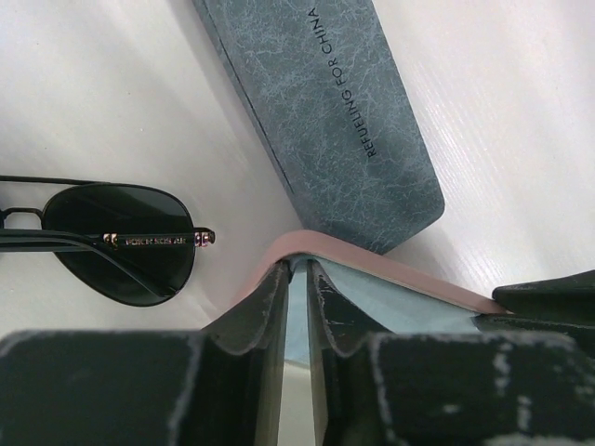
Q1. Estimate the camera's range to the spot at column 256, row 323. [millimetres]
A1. 83

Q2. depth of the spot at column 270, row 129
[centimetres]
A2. 16.0

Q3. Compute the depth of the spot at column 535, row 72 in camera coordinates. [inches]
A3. 9.6

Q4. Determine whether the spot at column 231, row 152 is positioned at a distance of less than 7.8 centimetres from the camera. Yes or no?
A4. no

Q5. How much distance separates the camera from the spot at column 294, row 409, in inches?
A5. 7.9

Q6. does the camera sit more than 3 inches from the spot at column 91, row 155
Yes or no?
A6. yes

